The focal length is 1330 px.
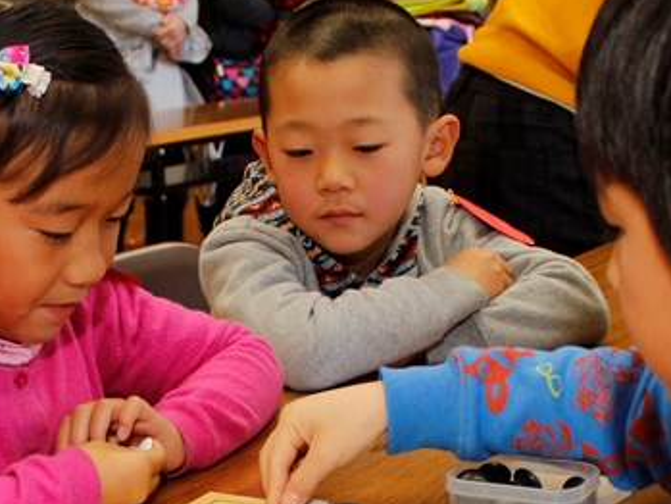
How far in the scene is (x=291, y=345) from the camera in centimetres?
156

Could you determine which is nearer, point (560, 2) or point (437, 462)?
point (437, 462)

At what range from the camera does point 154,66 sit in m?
5.51

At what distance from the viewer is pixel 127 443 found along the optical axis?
1.29 meters

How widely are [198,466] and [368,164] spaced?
0.56 metres

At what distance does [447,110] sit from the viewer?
8.51 ft

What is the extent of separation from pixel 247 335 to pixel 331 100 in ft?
1.16

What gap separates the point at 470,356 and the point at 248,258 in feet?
1.84

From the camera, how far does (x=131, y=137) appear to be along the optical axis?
132 cm

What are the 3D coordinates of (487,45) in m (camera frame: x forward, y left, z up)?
(2.46, -0.28, 0.38)

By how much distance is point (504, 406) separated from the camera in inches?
45.8

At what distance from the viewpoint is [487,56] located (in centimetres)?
245

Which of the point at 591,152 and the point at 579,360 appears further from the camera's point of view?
the point at 579,360

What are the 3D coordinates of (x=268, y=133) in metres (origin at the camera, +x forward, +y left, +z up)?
(1.76, 0.09, 0.16)

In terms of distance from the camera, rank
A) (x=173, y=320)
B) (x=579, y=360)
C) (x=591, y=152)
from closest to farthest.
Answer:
(x=591, y=152) < (x=579, y=360) < (x=173, y=320)

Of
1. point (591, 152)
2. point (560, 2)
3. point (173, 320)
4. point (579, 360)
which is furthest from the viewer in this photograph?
point (560, 2)

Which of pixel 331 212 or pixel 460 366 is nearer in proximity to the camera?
pixel 460 366

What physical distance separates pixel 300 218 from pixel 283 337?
211mm

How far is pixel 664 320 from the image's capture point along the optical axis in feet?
2.51

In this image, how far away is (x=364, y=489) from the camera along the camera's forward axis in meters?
1.16

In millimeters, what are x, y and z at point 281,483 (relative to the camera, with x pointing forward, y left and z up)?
(1107, 45, -193)

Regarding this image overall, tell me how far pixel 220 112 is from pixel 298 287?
307cm

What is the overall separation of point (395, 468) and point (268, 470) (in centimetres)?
14
